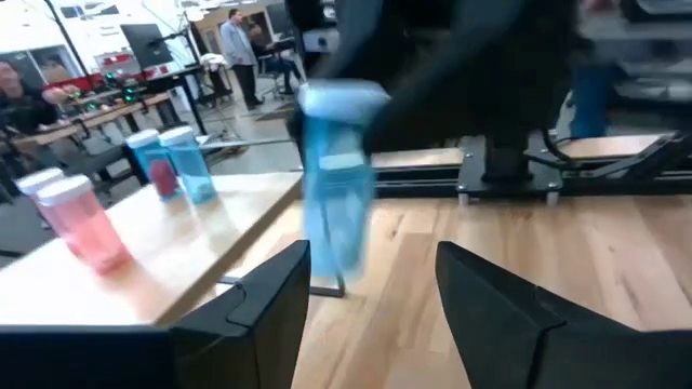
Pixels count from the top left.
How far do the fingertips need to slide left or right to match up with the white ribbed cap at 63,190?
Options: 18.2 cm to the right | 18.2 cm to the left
18.2 cm to the left
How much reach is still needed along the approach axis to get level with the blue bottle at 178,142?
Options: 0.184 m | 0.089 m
0.184 m
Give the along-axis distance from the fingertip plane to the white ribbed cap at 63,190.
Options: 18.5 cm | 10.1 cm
10.1 cm
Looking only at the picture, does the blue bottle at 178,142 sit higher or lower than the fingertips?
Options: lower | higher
higher
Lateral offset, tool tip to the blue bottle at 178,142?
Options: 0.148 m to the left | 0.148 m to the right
0.148 m to the left
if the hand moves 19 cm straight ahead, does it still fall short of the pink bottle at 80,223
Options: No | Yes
No
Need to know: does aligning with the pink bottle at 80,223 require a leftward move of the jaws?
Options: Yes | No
Yes
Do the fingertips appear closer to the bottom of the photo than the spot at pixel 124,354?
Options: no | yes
no
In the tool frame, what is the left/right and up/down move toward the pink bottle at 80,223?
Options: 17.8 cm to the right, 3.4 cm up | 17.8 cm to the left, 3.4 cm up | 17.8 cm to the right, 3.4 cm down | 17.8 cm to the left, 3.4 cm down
17.8 cm to the left, 3.4 cm down
